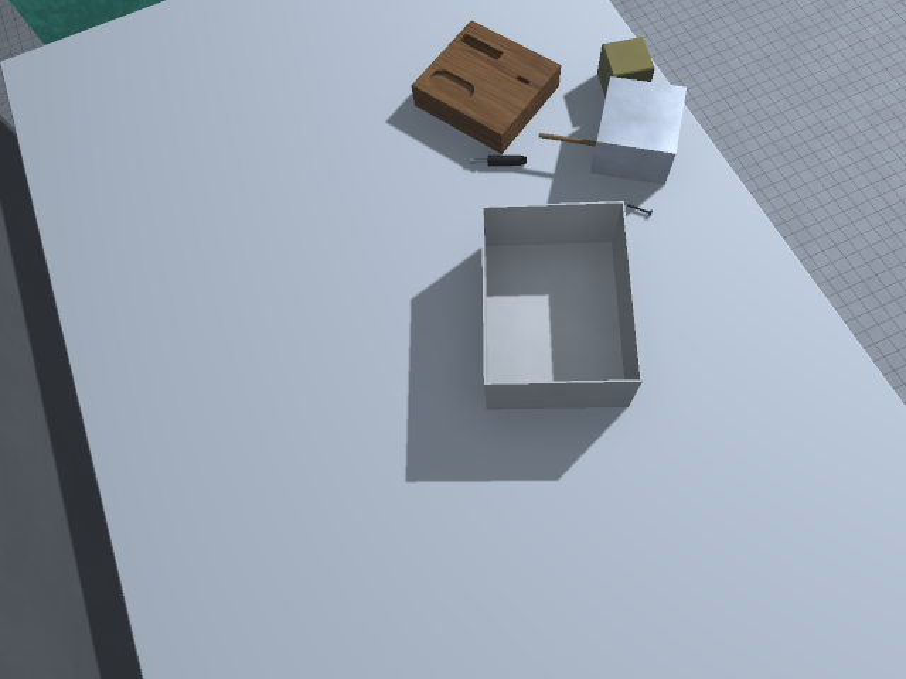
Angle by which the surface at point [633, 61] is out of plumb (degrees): 90
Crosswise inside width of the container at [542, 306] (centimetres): 11.5
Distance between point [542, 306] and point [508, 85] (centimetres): 22.6
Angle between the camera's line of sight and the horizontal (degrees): 68
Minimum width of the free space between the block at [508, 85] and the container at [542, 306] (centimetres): 10.1
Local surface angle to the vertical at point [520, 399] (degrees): 0
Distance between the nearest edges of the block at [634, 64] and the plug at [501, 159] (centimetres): 10.3
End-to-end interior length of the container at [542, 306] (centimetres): 15.4
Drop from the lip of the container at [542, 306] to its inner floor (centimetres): 6.5
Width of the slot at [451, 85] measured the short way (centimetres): 2.4
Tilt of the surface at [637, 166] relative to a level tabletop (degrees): 90
